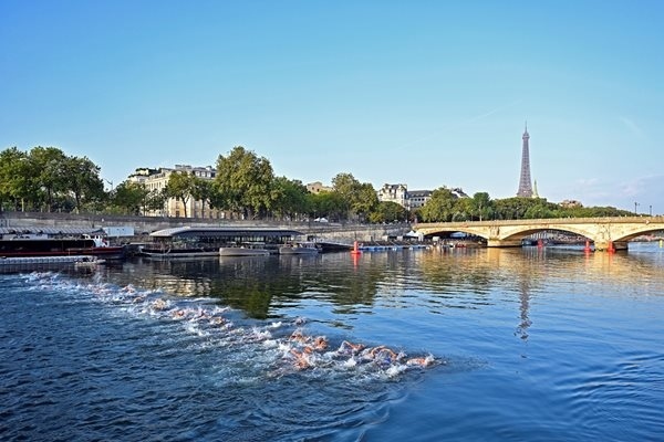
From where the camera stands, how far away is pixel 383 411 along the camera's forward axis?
14273 mm

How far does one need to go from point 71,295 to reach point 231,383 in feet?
78.7

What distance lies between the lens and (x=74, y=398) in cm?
1516

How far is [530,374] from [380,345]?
612 cm

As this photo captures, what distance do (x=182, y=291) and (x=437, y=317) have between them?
19413 millimetres

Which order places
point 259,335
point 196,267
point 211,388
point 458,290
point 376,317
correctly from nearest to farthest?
point 211,388 < point 259,335 < point 376,317 < point 458,290 < point 196,267

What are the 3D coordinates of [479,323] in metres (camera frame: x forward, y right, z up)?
(27.73, 7.54, -5.22)

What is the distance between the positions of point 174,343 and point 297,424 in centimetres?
1009

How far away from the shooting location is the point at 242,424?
43.3ft

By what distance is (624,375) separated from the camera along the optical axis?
18.5 metres

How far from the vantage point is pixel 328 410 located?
1422cm

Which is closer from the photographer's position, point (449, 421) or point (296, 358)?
point (449, 421)

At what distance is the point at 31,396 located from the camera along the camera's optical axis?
1527cm

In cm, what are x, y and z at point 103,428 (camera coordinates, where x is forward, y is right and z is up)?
(1297, -545, -495)

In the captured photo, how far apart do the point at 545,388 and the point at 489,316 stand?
1337cm

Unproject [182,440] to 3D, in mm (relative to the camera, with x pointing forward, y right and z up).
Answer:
(12258, -3381, -4952)

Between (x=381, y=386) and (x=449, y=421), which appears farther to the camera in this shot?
(x=381, y=386)

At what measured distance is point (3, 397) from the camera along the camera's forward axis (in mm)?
15156

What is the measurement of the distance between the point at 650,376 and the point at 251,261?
6171 cm

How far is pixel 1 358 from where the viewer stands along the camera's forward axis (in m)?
19.3

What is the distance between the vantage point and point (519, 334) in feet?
82.3

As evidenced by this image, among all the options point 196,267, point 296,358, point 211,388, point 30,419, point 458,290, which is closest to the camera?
point 30,419

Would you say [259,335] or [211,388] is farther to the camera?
[259,335]
